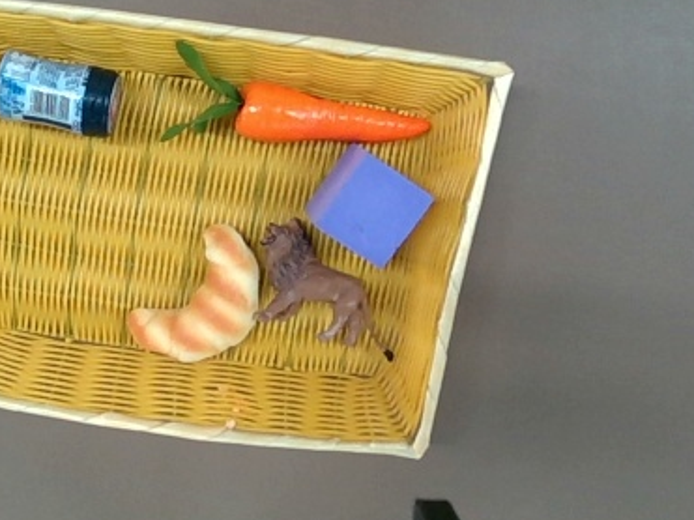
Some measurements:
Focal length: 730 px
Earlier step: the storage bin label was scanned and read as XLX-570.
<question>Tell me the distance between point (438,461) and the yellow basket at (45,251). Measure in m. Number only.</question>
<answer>0.366</answer>
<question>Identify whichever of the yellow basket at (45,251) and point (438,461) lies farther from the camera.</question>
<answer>point (438,461)</answer>
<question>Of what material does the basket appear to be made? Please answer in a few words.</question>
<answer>Woven wicker or a similar fibre</answer>
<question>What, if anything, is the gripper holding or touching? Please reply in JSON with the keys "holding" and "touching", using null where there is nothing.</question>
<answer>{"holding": null, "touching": null}</answer>
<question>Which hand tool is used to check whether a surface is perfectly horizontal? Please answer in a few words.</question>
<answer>A spirit level</answer>
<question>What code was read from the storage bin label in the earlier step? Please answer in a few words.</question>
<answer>XLX-570</answer>
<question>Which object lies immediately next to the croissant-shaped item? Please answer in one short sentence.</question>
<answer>A brown lion figurine lies immediately next to the croissant-shaped item.</answer>
